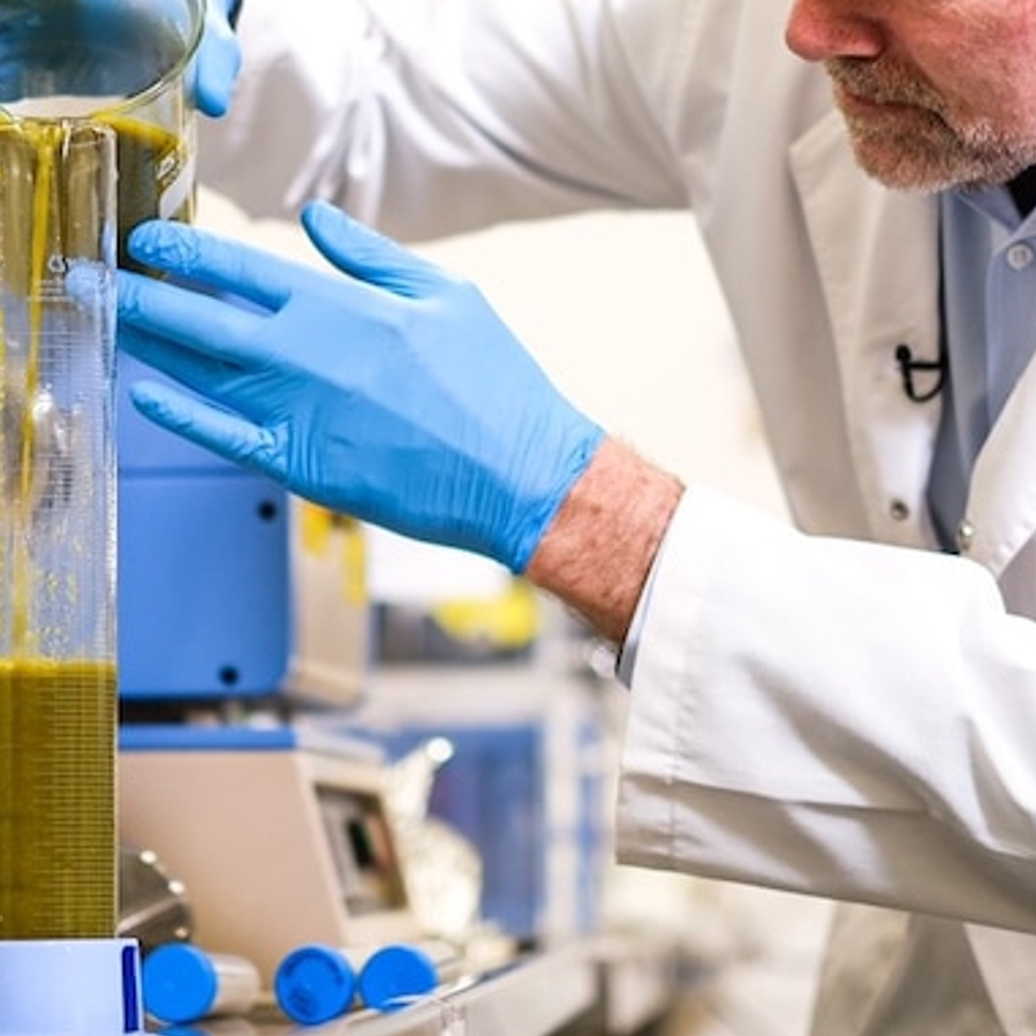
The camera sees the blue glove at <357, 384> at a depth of 1.66 m.
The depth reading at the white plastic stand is 1.45 m.
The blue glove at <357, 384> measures 0.12 m across.
